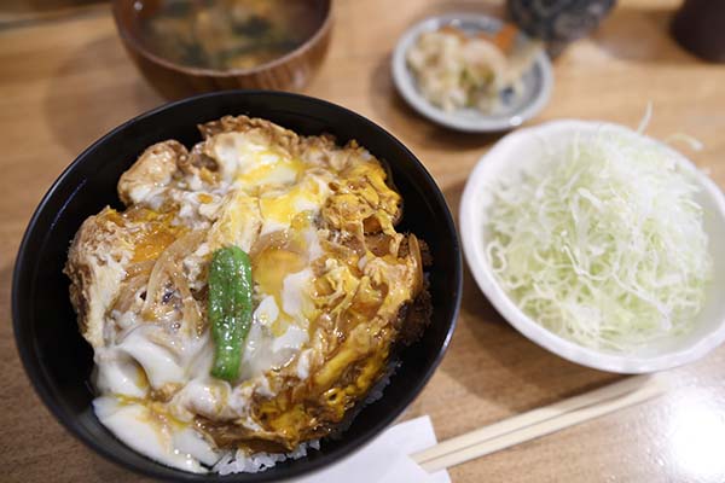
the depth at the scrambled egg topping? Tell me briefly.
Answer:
Approximately 0.242 meters.
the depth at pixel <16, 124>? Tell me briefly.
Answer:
Approximately 0.371 meters.
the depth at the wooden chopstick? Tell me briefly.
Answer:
Approximately 0.287 meters.
